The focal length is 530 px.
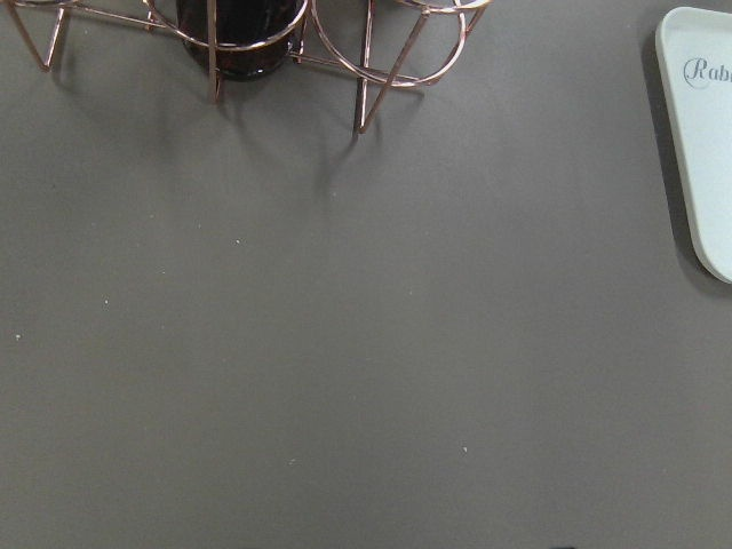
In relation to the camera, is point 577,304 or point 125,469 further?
point 577,304

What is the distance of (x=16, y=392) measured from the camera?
0.258m

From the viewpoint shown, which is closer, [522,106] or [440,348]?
[440,348]

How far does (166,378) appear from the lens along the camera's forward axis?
0.277 meters

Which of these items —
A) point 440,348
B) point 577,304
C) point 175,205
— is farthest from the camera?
point 577,304

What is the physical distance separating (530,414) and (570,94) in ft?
0.750

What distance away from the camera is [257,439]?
0.283m

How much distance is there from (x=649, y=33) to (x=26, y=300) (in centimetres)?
46.7

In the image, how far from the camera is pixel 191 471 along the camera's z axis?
272mm

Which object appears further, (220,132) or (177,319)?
(220,132)

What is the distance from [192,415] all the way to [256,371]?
0.039 meters

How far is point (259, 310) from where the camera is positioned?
0.972 feet

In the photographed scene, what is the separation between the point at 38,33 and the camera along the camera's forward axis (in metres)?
0.294

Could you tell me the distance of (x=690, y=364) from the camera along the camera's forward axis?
14.38 inches

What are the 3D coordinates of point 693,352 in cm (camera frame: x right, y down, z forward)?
(22.7, 5.2, 36.8)

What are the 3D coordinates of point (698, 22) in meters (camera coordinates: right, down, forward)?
(0.266, -0.205, 0.423)

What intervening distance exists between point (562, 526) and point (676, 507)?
8.6 cm

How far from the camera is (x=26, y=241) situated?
0.272 metres

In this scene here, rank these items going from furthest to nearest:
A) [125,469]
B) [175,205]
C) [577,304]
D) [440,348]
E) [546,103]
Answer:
[546,103]
[577,304]
[440,348]
[175,205]
[125,469]

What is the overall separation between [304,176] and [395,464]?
175mm

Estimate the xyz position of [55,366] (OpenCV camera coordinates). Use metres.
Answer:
(-0.155, 0.044, 0.265)

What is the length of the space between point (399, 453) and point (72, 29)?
0.303 metres

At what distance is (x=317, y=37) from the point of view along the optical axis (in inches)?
13.31
